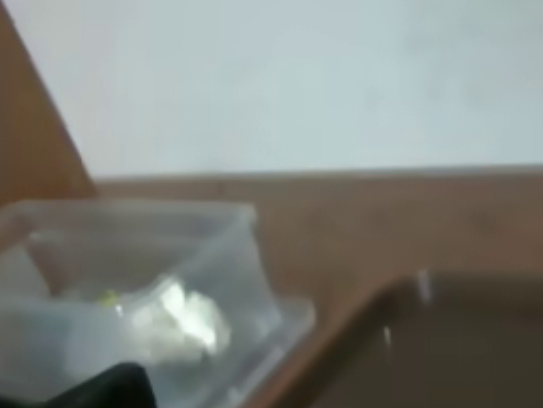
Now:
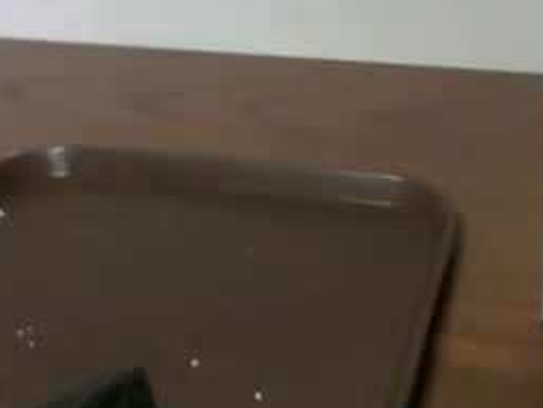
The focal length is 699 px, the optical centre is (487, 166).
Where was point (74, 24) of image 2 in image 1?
[418, 156]
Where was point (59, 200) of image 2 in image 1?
[431, 321]
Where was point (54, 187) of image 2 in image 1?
[426, 309]
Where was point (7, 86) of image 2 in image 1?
[376, 217]
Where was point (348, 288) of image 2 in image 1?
out of view
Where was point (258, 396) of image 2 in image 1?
out of view
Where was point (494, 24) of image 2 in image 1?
out of view
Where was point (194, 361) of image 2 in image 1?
out of view
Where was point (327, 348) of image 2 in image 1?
out of view
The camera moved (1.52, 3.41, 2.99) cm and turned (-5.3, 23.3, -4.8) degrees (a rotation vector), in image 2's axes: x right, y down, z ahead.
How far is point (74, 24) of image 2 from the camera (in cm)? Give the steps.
In image 1: (418, 156)
Lens distortion: small
Without the rotation = (418, 156) rotated by (5.3, -23.3, 4.8) degrees = (103, 65)
Parallax in y = 65 − 24 = 41 px
Pixels from centre = 65 − 166 = -101 px
Depth = (focal length × move down − pixels from centre × move ahead) / parallax = (699 × 3.41 − (-101) × 2.99) / 41 = (2383.59 − (-301.99)) / 41 = 2685.58 / 41 = 65.5 cm
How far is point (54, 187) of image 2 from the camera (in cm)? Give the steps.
In image 1: (426, 309)
Lens distortion: small
Without the rotation = (426, 309) rotated by (5.3, -23.3, 4.8) degrees = (103, 237)
Parallax in y = 237 − 187 = 50 px
Pixels from centre = 237 − 166 = 71 px
Depth = (focal length × move down − pixels from centre × move ahead) / parallax = (699 × 3.41 − 71 × 2.99) / 50 = (2383.59 − 212.29) / 50 = 2171.3 / 50 = 43.4 cm
